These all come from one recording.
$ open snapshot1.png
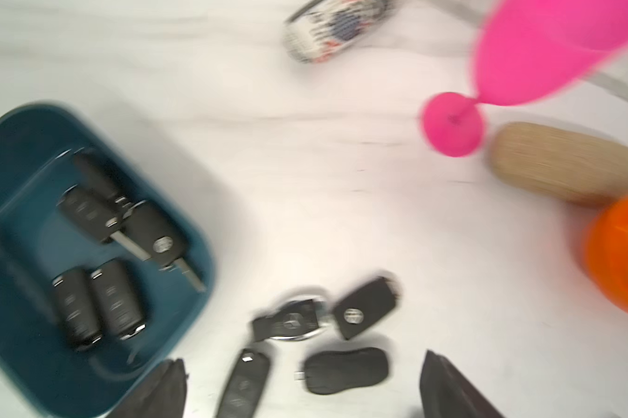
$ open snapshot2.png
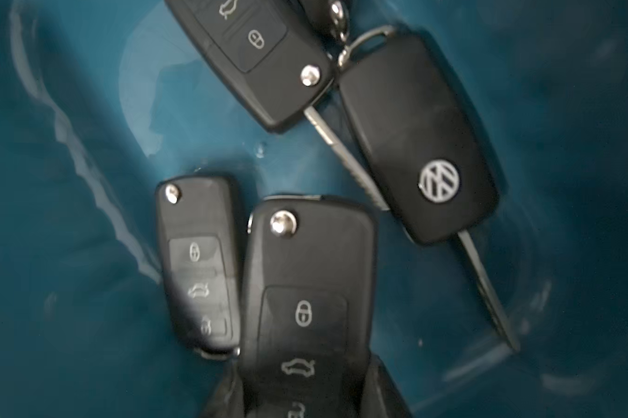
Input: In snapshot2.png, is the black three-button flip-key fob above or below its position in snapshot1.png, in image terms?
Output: Above.
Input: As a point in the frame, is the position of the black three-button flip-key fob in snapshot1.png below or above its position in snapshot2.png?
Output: Below.
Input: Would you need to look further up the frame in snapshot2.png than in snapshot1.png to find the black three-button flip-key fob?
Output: Yes.
